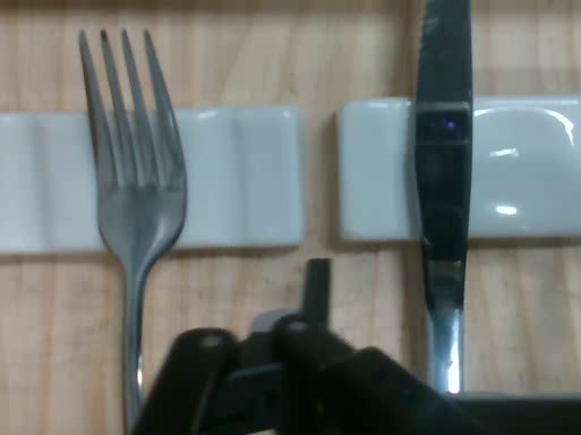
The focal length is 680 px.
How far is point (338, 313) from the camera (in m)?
0.226
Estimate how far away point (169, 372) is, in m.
0.115
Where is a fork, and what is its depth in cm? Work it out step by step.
Location: (138, 162)
Endpoints: (100, 232), (182, 223)
Size in pixels = √((182 − 100)² + (232 − 223)²) = 82 px
Physical size ≈ 2.5 cm
Distance from the camera = focal length × physical size / size in pixels = 680 × 2.5 / 82 = 20.7 cm
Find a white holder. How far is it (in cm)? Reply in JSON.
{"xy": [579, 165], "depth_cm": 21.0}
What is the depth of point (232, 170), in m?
0.212
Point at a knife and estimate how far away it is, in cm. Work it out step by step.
Location: (443, 103)
Endpoints: (415, 146), (471, 146)
Size in pixels = 471 − 415 = 56 px
Physical size ≈ 1.7 cm
Distance from the camera = focal length × physical size / size in pixels = 680 × 1.7 / 56 = 20.6 cm
